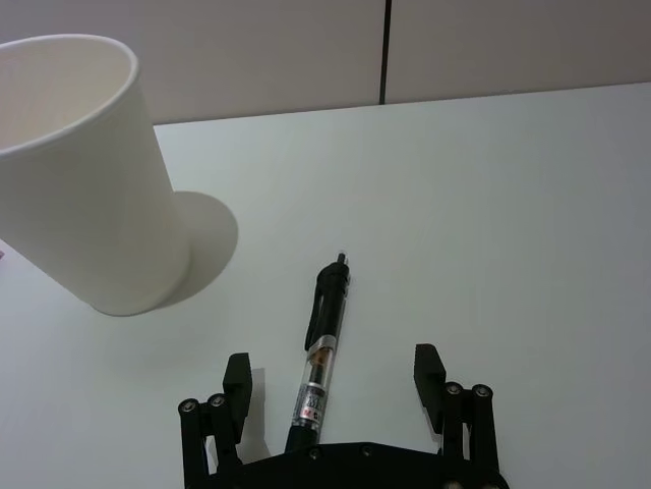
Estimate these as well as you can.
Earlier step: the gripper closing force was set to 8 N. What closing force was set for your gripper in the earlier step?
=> 8 N
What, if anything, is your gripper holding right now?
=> Your gripper isn't holding anything; its jaws are open.
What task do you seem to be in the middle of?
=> Reaching to pick up the pen
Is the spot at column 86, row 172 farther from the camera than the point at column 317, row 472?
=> yes
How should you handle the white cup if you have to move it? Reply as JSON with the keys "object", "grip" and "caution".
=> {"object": "white cup", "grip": "light, even pressure on the sides", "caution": "keep it upright and avoid squeezing hard enough to dent it"}
